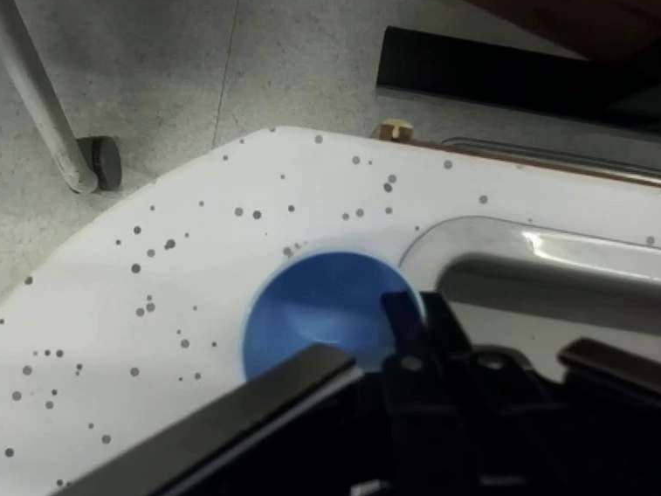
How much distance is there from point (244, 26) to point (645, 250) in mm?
647

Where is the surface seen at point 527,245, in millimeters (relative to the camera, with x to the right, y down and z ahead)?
(67, -1, 221)

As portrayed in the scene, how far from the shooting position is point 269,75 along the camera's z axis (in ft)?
2.544

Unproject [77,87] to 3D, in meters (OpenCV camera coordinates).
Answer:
(-0.302, -0.191, 0.763)

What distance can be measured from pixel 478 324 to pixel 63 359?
6.83 inches

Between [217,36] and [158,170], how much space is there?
0.579 feet

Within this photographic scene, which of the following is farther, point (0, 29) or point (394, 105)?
point (394, 105)

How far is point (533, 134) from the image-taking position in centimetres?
79.7

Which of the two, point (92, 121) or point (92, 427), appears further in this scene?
point (92, 121)

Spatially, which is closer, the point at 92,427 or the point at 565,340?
the point at 92,427

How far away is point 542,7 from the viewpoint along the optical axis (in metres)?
0.723

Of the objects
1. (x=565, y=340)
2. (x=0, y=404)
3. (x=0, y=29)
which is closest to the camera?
(x=0, y=404)

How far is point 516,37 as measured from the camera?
0.791 meters

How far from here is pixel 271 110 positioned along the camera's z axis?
776 millimetres

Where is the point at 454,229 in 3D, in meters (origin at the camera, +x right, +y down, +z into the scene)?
(0.042, -0.006, 0.219)

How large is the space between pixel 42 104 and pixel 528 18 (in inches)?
21.50

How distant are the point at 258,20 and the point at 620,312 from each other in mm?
609

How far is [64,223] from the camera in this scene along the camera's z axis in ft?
2.494

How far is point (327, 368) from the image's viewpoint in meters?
0.115

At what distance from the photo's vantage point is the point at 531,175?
223mm

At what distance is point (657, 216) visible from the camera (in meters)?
0.226

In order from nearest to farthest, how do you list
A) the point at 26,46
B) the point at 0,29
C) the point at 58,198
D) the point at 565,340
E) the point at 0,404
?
the point at 0,404 → the point at 565,340 → the point at 0,29 → the point at 26,46 → the point at 58,198

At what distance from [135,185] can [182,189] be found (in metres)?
0.576
